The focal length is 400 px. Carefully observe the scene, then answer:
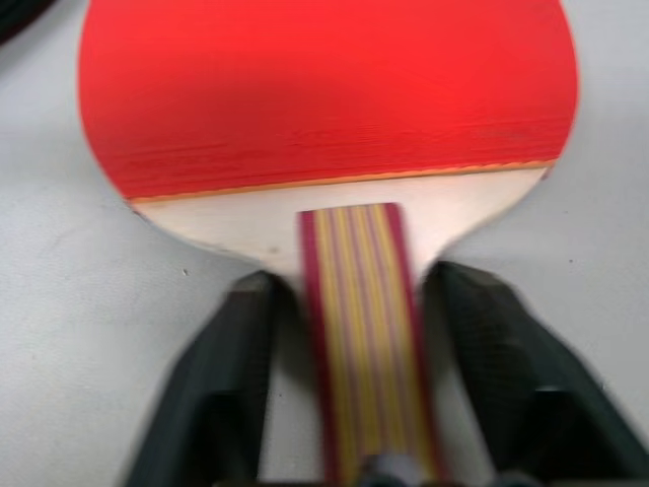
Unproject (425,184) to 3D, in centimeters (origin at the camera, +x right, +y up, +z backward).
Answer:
(2.7, 1.4, -10.2)

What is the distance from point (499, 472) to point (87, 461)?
91 mm

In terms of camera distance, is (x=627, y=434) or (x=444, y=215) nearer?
(x=627, y=434)

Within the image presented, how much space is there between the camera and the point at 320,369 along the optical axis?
8.1cm

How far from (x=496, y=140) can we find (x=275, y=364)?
80mm

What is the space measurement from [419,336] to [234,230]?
0.050 metres

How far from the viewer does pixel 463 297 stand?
0.261 ft

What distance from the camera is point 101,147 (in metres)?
0.105

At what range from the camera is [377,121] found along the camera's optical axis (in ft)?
0.348

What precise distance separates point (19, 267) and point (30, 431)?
0.044m

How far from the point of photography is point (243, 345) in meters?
0.068

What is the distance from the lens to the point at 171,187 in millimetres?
103

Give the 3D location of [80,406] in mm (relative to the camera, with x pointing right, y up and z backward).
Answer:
(-59, -41, -99)

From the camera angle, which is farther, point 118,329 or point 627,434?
point 118,329

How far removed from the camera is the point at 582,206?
0.375 feet

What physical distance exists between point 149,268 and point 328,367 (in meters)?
0.059

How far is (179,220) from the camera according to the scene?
0.102 meters

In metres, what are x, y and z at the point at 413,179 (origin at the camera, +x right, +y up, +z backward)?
(0.024, 0.016, -0.103)

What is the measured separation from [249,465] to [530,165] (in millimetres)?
98

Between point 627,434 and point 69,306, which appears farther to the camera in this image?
point 69,306

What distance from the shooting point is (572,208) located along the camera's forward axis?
0.114m
